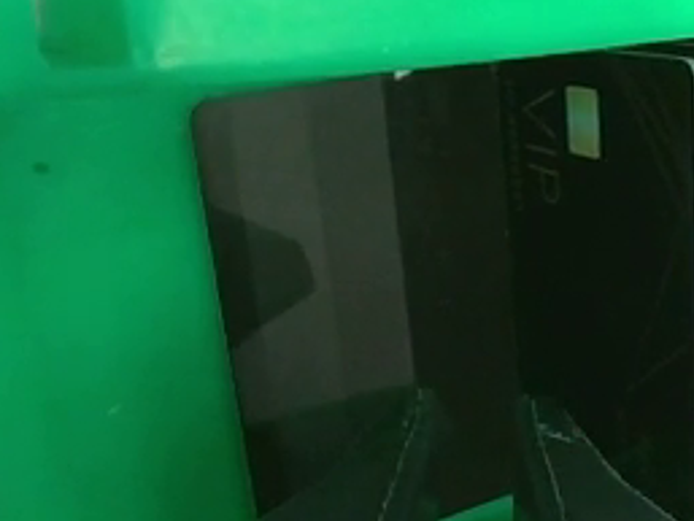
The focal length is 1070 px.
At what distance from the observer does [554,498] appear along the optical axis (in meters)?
0.101

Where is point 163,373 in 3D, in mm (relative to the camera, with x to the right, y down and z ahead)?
(-29, 18, 177)

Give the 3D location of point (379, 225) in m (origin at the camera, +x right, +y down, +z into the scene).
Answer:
(0.006, -0.006, 0.184)

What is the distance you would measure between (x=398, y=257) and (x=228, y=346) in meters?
0.033

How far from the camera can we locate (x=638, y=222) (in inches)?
6.11

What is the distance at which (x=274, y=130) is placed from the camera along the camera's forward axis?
0.173m

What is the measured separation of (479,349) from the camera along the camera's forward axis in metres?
0.196

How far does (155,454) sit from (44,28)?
106 millimetres

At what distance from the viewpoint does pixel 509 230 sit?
0.630 feet

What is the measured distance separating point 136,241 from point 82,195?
0.011 metres

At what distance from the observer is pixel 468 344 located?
195mm

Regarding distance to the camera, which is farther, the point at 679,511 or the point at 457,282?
the point at 457,282

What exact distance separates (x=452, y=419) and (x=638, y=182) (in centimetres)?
6.5

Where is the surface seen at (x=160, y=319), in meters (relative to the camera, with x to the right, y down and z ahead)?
(-0.029, 0.010, 0.174)

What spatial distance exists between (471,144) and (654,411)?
0.186 feet

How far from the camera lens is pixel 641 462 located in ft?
0.553

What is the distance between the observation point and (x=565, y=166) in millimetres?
170

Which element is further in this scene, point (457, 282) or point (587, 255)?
point (457, 282)

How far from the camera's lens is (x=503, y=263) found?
19.4cm

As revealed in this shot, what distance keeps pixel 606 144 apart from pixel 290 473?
80 millimetres
